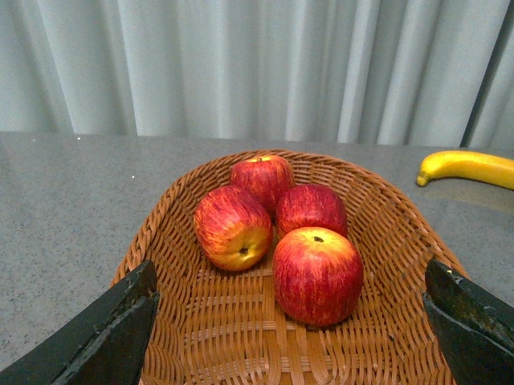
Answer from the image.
Measured against the claw, the apple basket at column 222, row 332 lies left.
Judging by the wrist camera, the tool tip reaches alignment with the apple basket by moving down.
The approach-axis offset between the TCP and the apple basket is 80 mm.
